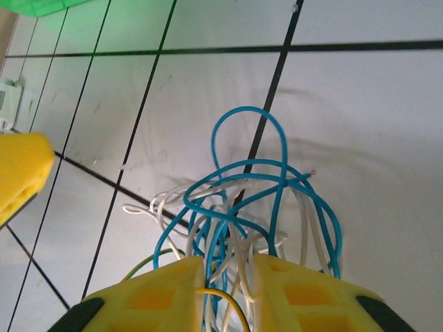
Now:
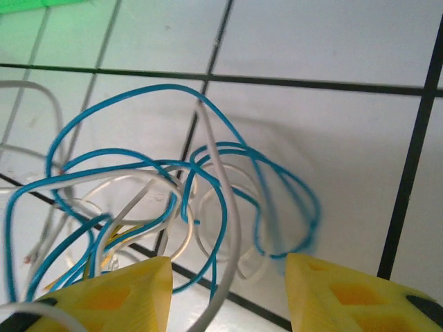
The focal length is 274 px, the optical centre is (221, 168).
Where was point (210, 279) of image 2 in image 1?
hidden
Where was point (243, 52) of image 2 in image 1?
[331, 15]
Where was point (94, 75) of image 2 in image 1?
[157, 57]
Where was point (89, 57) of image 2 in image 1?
[153, 38]
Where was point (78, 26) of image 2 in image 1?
[141, 9]
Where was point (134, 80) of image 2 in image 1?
[201, 59]
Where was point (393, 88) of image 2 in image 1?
out of view
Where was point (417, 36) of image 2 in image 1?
out of view
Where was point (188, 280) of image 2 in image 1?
hidden
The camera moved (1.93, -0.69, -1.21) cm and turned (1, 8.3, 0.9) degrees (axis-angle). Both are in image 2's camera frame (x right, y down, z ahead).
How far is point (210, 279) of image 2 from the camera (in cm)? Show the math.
Match in image 1: hidden, so can't triangulate
Estimated depth ~ 12.6 cm
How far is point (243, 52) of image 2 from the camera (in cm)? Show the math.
Match in image 1: (331, 15)
Lens distortion: small
Corrected for the turn = (331, 15) rotated by (-1, -8.3, -0.9) degrees = (284, 27)
Parallax in x = 284 - 243 = 41 px
Pixels from centre = 284 - 221 = 63 px
Depth = (focal length * move right - pixels from centre * move ahead) / parallax = (274 * 1.93 - 63 * (-1.21)) / 41 = (528.82 - (-76.23)) / 41 = 605.05 / 41 = 14.8 cm
